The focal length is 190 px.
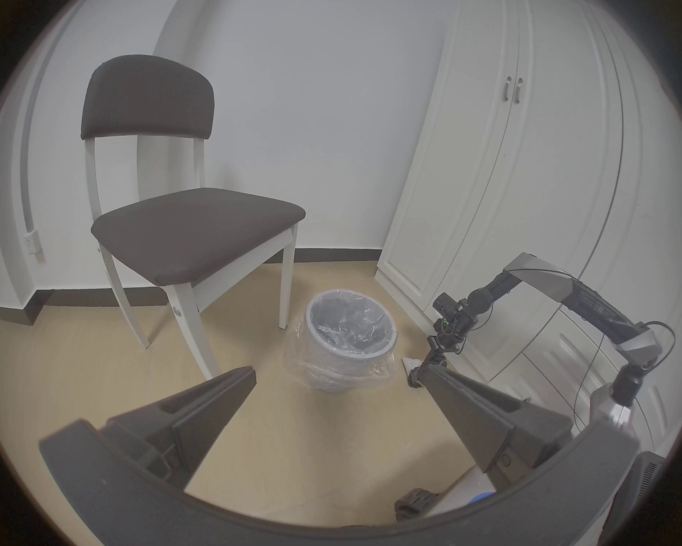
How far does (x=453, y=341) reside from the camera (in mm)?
454

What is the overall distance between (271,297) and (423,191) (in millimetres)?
823

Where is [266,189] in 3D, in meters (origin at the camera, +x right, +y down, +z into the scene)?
(-0.345, -0.386, 0.792)

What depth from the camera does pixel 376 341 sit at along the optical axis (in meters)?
0.478

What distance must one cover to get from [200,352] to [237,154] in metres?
0.782

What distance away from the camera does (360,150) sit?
2.829 feet

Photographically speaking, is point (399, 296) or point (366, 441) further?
point (399, 296)

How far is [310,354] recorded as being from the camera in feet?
1.272

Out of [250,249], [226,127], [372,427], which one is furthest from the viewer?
[226,127]

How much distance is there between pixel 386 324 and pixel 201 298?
1.377ft

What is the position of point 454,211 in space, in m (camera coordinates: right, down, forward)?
(0.441, -0.241, 0.646)

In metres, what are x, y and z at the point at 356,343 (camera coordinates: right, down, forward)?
(0.045, 0.201, 0.520)

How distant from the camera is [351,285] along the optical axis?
1.024 m

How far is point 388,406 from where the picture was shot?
0.493 meters

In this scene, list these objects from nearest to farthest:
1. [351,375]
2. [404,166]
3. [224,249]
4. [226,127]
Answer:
[224,249] → [351,375] → [226,127] → [404,166]

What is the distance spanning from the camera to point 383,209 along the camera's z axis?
3.724 feet

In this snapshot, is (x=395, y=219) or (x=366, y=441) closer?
(x=366, y=441)

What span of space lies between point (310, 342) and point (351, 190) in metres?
0.852

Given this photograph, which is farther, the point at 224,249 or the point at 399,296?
the point at 399,296

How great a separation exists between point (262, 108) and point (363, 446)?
3.971 ft

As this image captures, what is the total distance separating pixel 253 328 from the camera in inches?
24.65

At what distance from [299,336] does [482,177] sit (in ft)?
2.563

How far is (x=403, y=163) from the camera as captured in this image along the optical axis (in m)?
1.002
